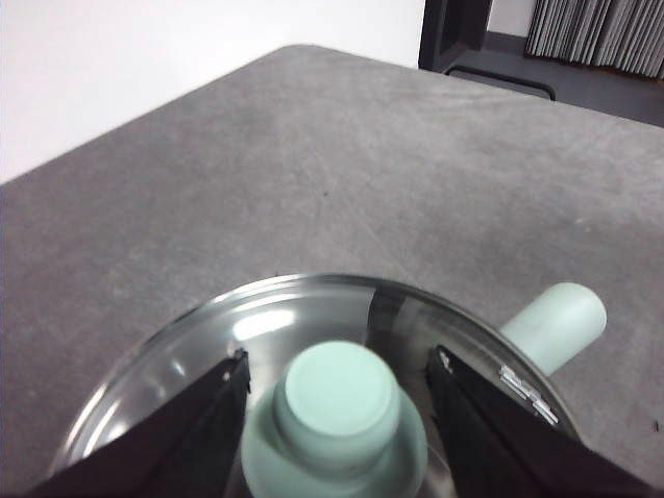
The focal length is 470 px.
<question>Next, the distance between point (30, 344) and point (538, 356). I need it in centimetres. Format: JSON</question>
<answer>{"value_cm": 33.7}</answer>
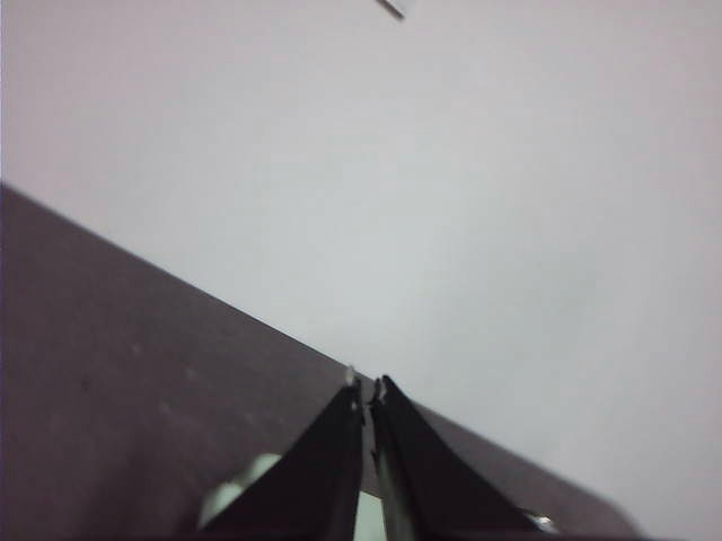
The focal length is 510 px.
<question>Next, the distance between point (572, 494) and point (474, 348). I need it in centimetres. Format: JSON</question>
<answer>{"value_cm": 37.6}</answer>
